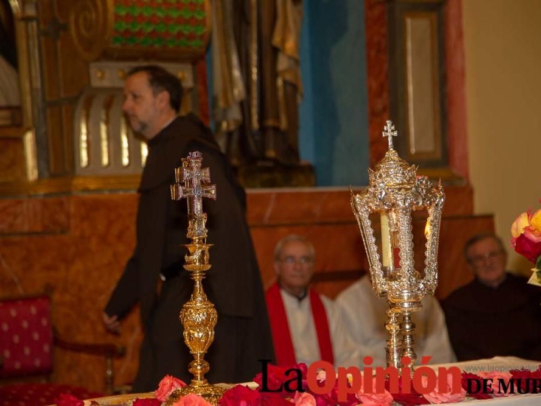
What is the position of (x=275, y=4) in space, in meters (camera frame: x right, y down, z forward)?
(0.04, -1.44, 13.53)

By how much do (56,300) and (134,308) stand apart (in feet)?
1.54

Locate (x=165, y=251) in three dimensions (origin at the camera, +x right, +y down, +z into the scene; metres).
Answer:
(-0.46, 0.22, 8.24)

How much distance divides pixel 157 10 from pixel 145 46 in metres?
0.26

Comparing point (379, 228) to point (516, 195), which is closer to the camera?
point (379, 228)

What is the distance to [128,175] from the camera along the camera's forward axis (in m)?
11.4

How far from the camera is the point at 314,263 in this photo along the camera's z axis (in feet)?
37.4

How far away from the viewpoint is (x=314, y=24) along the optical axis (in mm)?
14733

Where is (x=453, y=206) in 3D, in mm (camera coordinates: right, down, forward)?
(1276, 25, 12957)

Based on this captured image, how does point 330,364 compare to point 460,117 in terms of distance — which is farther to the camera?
point 460,117

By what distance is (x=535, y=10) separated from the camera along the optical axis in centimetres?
1312

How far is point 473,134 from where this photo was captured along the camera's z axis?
13.1 m

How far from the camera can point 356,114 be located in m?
13.7

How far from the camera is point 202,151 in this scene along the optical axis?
27.5 ft

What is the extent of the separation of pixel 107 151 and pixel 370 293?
6.05 feet

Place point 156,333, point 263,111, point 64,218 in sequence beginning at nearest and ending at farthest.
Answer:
point 156,333
point 64,218
point 263,111

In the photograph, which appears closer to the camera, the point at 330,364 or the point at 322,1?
the point at 330,364

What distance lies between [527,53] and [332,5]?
1761 mm

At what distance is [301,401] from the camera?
442cm

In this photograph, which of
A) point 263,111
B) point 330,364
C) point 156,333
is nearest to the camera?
point 330,364

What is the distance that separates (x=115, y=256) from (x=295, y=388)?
6.32 meters

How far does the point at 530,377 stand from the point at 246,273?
3.28 meters

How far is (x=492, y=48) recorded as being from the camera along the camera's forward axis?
42.8ft
